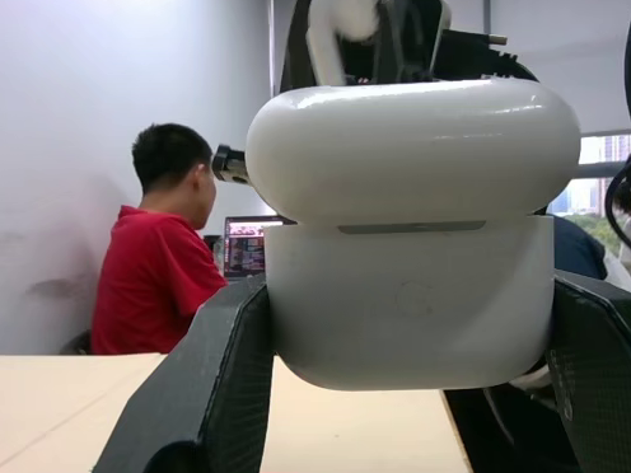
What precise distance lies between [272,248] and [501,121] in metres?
0.044

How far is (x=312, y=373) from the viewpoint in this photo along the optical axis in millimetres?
91

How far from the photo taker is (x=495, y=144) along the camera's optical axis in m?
0.072

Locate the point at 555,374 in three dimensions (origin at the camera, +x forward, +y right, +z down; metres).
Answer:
(0.086, 0.043, 0.025)

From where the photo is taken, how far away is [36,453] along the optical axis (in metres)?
0.460

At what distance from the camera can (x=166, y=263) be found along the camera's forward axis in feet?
3.433

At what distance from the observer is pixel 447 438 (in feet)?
1.501

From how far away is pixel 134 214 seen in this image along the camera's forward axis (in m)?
1.106

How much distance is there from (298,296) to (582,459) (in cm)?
5.4

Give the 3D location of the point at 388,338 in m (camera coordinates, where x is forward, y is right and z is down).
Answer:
(0.086, 0.013, 0.018)

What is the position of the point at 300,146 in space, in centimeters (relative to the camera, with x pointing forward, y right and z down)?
(7.6, -0.2, -1.3)

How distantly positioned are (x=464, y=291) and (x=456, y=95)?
0.106ft

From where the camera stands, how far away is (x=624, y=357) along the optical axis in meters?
0.064

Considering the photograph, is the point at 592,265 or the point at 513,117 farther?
the point at 592,265

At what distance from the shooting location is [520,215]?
0.081 metres

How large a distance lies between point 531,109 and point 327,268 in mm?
41

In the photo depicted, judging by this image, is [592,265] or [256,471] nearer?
[256,471]

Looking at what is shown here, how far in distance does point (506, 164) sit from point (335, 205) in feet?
0.087

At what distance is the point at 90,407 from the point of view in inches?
22.41

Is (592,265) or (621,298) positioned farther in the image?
(592,265)
